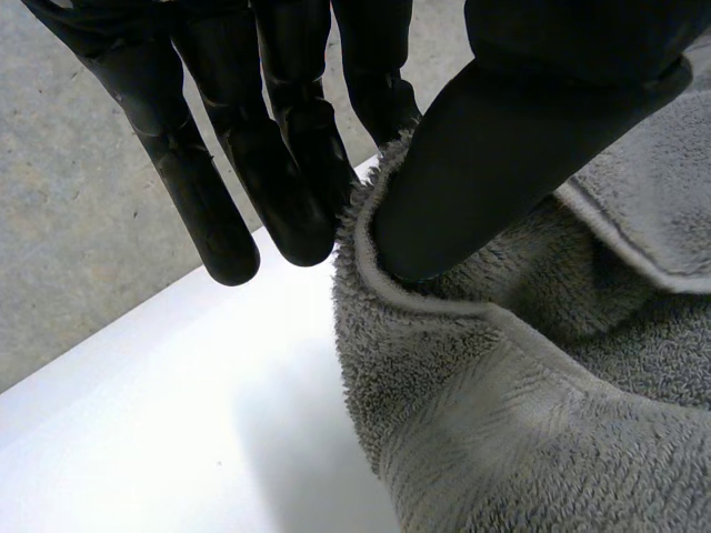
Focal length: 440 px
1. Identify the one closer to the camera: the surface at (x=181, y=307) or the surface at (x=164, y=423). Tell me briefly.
Should be the surface at (x=164, y=423).
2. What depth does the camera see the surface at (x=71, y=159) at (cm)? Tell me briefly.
Depth: 50.1 centimetres.
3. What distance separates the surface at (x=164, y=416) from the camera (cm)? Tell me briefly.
32.5 centimetres or so.
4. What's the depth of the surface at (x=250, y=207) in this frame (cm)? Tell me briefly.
Roughly 61.0 centimetres from the viewpoint.
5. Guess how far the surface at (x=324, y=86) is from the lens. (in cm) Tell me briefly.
62.3 centimetres from the camera.
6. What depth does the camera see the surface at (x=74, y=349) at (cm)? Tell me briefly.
It's 53.5 centimetres away.
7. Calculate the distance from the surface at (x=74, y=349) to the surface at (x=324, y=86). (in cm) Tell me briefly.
About 48.0 centimetres.
